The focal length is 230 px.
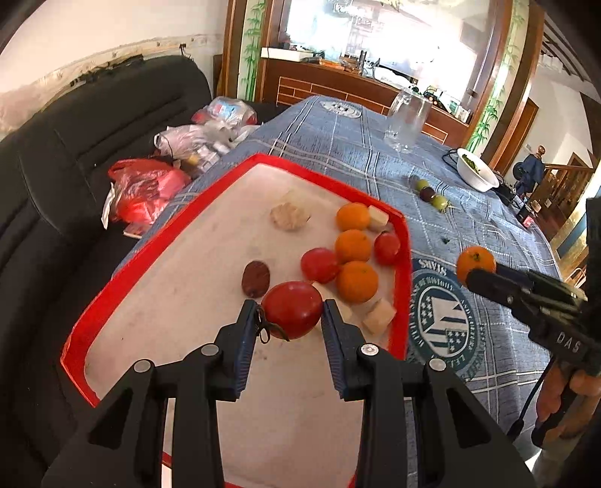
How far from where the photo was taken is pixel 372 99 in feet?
3.106

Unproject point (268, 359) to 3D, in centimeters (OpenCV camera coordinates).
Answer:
(-1.4, 7.7, 14.4)

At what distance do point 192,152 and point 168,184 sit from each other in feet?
0.638

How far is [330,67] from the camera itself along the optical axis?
0.897 meters

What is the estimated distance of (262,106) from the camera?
106.6cm

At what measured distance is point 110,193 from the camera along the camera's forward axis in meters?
0.553

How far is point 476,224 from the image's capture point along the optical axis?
324 millimetres

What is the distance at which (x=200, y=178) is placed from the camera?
0.258 meters

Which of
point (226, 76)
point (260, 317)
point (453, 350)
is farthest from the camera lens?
point (226, 76)

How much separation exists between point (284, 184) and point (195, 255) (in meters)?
0.143

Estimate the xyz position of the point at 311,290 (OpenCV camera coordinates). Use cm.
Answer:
(1.1, 2.2, 11.1)

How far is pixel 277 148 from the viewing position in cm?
32.6

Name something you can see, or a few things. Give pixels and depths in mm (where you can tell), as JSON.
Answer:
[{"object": "dark red date", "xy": [256, 279], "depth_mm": 166}, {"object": "black sofa", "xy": [74, 150]}, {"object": "red tomato", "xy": [292, 309], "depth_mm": 102}, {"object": "red tray", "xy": [112, 285], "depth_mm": 122}]

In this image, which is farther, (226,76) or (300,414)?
(226,76)

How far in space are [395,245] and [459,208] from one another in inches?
10.65

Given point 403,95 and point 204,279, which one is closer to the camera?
point 204,279

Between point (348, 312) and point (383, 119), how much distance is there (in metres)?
0.668

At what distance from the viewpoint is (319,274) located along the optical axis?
6.98 inches
